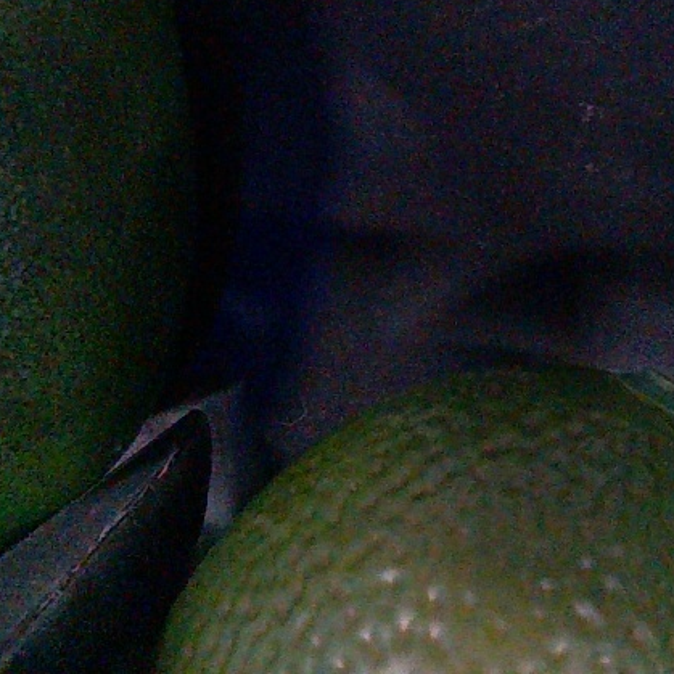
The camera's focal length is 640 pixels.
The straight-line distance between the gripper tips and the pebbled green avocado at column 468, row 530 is 41 mm.
